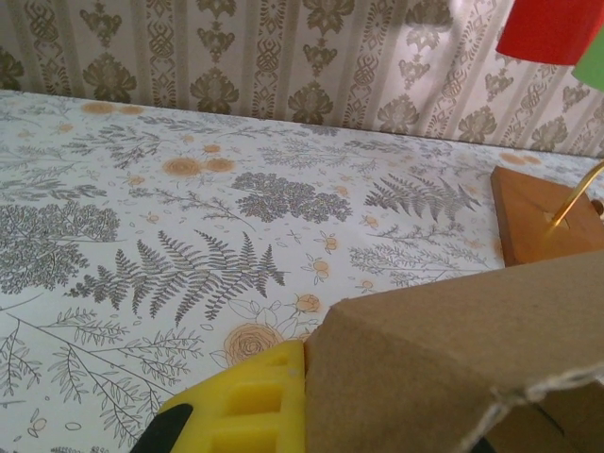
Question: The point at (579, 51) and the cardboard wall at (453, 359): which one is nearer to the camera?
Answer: cardboard wall at (453, 359)

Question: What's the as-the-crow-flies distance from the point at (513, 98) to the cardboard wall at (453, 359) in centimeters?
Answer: 66

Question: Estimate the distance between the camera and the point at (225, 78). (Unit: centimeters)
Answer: 52

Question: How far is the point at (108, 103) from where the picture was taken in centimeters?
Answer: 50

